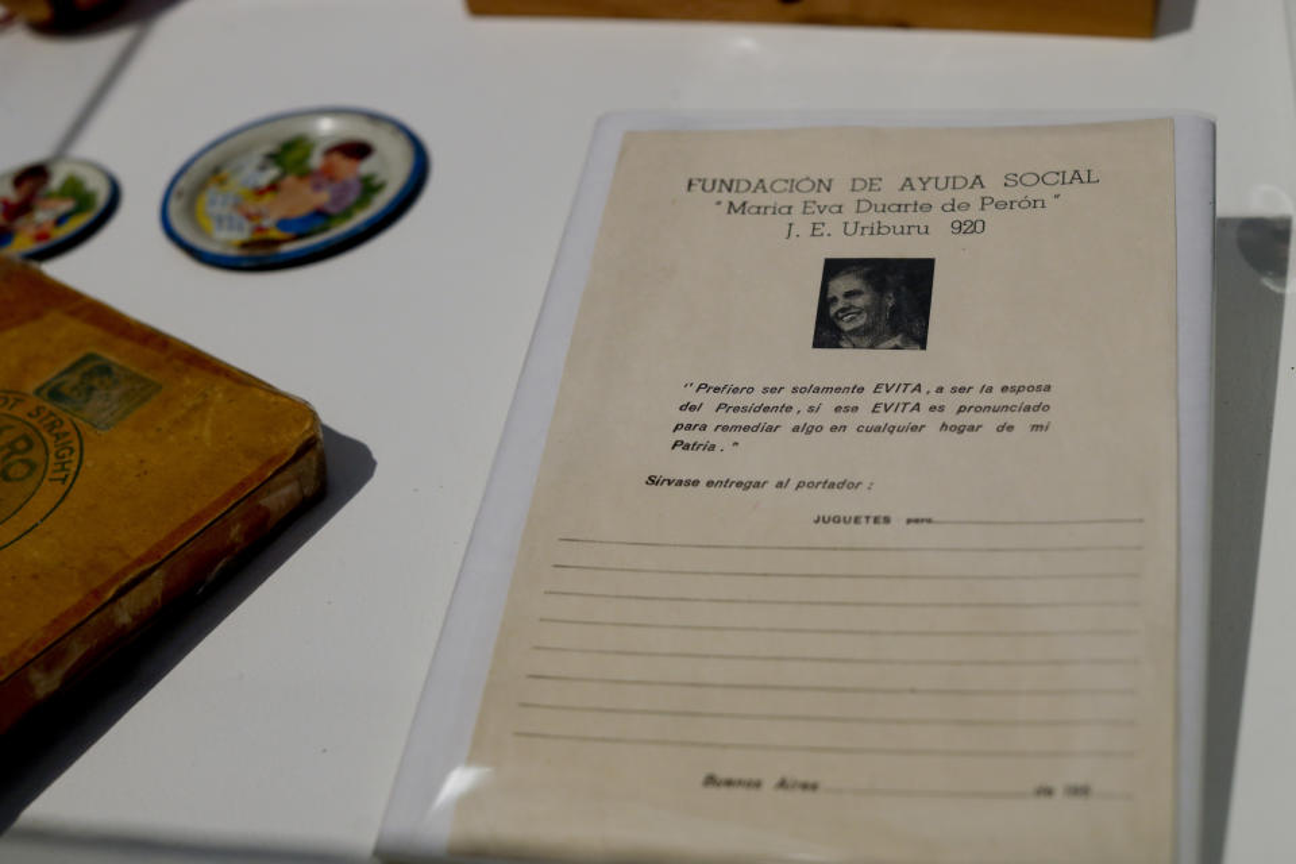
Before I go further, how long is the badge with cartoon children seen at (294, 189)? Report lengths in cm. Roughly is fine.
7cm
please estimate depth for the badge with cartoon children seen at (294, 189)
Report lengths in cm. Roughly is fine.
53cm
